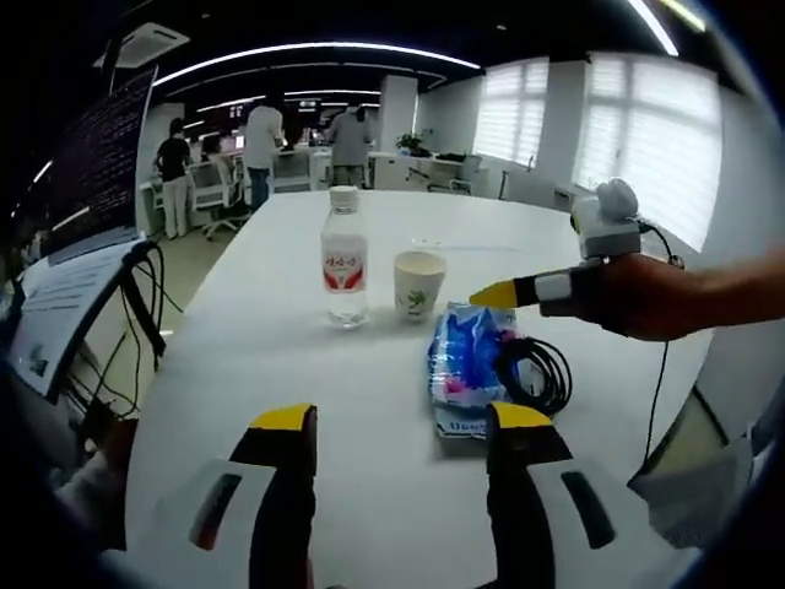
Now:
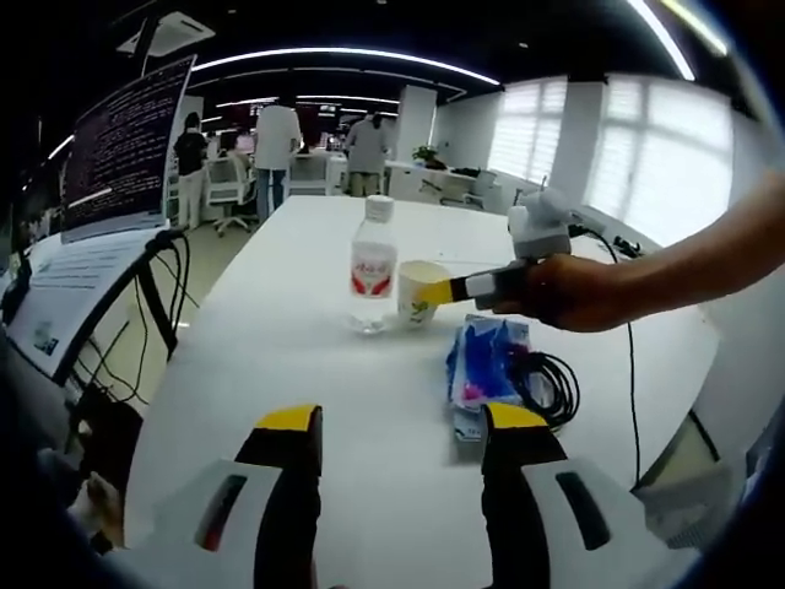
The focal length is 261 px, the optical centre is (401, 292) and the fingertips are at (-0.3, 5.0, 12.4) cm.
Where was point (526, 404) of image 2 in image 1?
[513, 394]
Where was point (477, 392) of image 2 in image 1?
[460, 384]
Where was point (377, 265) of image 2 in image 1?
[347, 258]
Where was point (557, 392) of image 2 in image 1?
[548, 378]
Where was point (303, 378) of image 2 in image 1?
[289, 378]
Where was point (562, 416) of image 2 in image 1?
[555, 404]
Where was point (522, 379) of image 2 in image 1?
[509, 367]
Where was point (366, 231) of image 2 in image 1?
[333, 224]
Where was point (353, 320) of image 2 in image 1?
[332, 316]
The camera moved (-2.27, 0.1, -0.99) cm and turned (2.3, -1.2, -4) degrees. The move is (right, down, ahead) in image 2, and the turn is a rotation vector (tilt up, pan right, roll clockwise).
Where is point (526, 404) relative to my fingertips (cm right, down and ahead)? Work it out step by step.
Match in image 1: (513, 394)
Lens distortion: too large to triangulate
Depth ≈ 24.3 cm
Right of the camera ≈ 13.8 cm
Down from the camera ≈ 12.3 cm
From the fingertips = (right, down, depth) - fingertips = (13.8, 12.3, 24.3) - (-0.3, 5.0, 12.4) = (14.1, 7.3, 11.9) cm
If I closed now, would that point be between the fingertips? no
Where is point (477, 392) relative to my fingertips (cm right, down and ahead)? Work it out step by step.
Match in image 1: (460, 384)
Lens distortion: too large to triangulate
Depth ≈ 25.6 cm
Right of the camera ≈ 8.2 cm
Down from the camera ≈ 10.7 cm
From the fingertips = (right, down, depth) - fingertips = (8.2, 10.7, 25.6) - (-0.3, 5.0, 12.4) = (8.5, 5.7, 13.2) cm
If I closed now, would that point be between the fingertips? no
